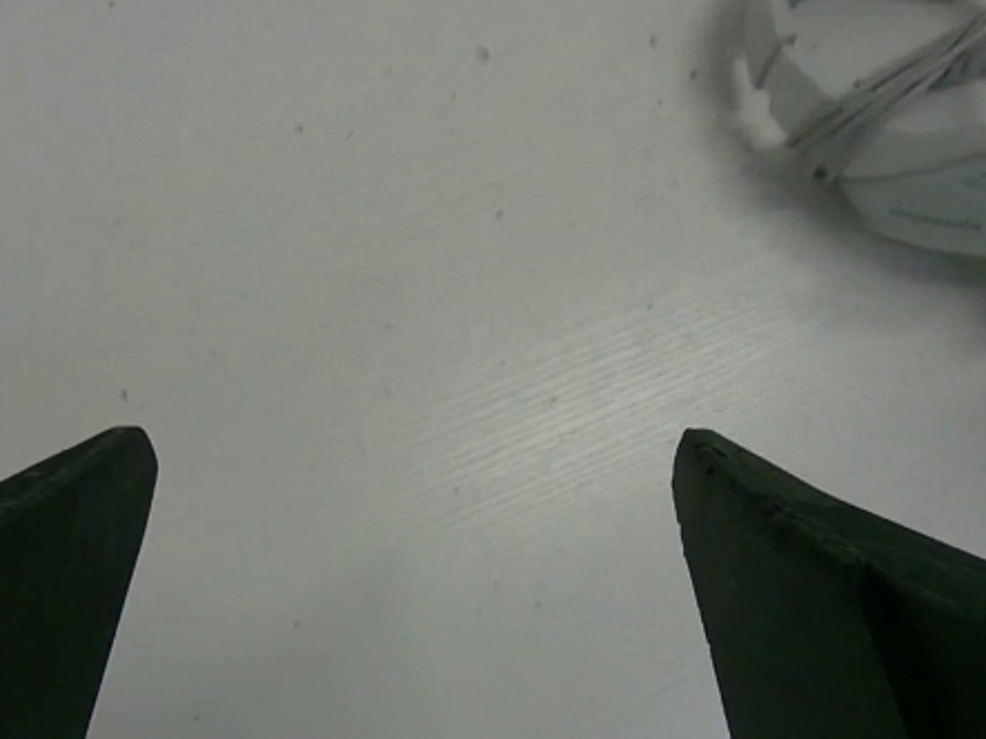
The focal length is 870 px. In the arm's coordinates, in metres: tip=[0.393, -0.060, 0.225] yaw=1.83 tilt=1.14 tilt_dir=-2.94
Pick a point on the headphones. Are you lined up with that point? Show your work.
Headphones: at (978, 123)
Spot straight below the gripper: (376, 527)
Gap right in the picture ≈ 0.237 m
Gap up in the picture ≈ 0.152 m
Picture right, in the arm's axes = (cos(yaw), sin(yaw)) = (cos(1.83), sin(1.83)) = (-0.256, 0.967)
Picture up, in the arm's axes = (-sin(yaw), cos(yaw)) = (-0.967, -0.256)
Move = gap right · picture right + gap up · picture up = 0.237 · (-0.256, 0.967) + 0.152 · (-0.967, -0.256) = (-0.208, 0.190) m
Goal = tip + move = (0.393, -0.060) + (-0.208, 0.190) = (0.185, 0.130) m
Distance to move = √((-0.208)² + 0.190²) = 0.282 m
Lined up (within 0.02 m)? 0.282 ≥ 0.02, so no
